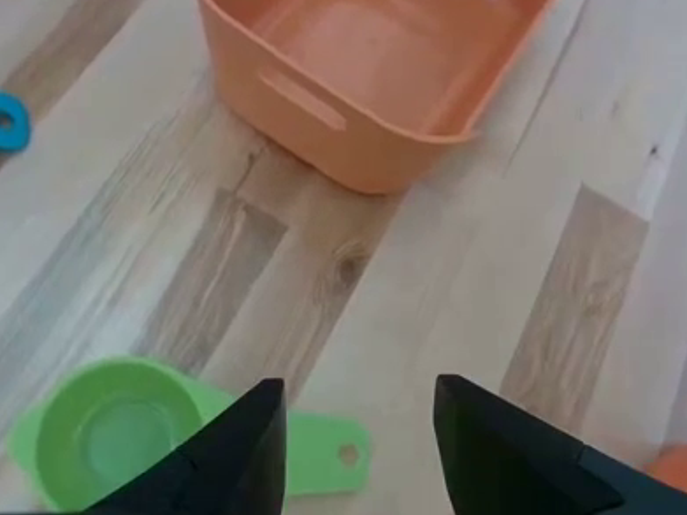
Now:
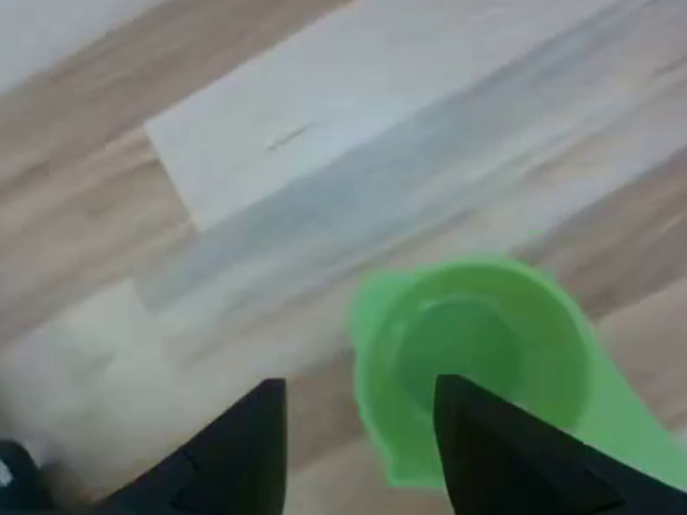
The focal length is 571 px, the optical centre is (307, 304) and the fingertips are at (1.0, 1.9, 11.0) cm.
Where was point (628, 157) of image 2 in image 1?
[168, 256]
